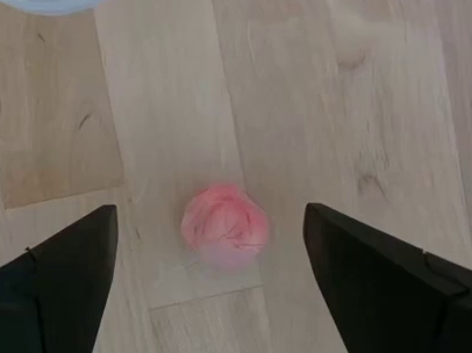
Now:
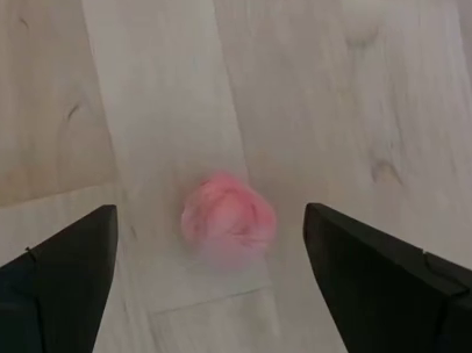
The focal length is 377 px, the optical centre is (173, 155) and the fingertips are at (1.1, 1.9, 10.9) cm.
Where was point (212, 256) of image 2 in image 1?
[209, 257]
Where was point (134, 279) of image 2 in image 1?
[136, 277]
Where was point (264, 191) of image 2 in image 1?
[258, 199]
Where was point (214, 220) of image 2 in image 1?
[212, 224]
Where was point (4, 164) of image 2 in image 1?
[19, 167]
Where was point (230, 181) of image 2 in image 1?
[228, 190]
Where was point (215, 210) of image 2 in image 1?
[213, 215]
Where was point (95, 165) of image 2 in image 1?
[104, 170]
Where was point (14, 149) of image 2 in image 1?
[29, 154]
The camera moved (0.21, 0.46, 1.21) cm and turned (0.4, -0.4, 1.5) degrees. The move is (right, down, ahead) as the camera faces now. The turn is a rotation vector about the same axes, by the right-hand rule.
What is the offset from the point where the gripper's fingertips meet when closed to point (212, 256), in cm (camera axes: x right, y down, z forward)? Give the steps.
Match in image 1: (209, 257)
Lens distortion: small
Without the rotation = (209, 257) rotated by (-0.4, 0.4, -1.5) degrees = (214, 259)
Shift in y = 259 − 256 = 3 px, too small to triangulate
Depth ≈ 12.7 cm
Right of the camera = (x − centre x) × depth / focal length = (212 − 173) × 12.7 / 377 = 1.3 cm
Down from the camera = (y − centre y) × depth / focal length = (256 − 155) × 12.7 / 377 = 3.4 cm
From the fingertips = (right, down, depth) − fingertips = (1.3, 3.4, 12.7) − (1.1, 1.9, 10.9) = (0.2, 1.5, 1.8) cm
Is that point where the fingertips would close? no
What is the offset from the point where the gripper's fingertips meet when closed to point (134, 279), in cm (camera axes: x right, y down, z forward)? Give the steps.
Match in image 1: (136, 277)
Lens distortion: small
Without the rotation = (136, 277) rotated by (-0.4, 0.4, -1.5) degrees = (142, 281)
Shift in x = 142 − 134 = 8 px, too small to triangulate
Depth ≈ 13.7 cm
Right of the camera = (x − centre x) × depth / focal length = (134 − 173) × 13.7 / 377 = -1.4 cm
Down from the camera = (y − centre y) × depth / focal length = (279 − 155) × 13.7 / 377 = 4.5 cm
From the fingertips = (right, down, depth) − fingertips = (-1.4, 4.5, 13.7) − (1.1, 1.9, 10.9) = (-2.5, 2.6, 2.8) cm
Is that point where the fingertips would close? no
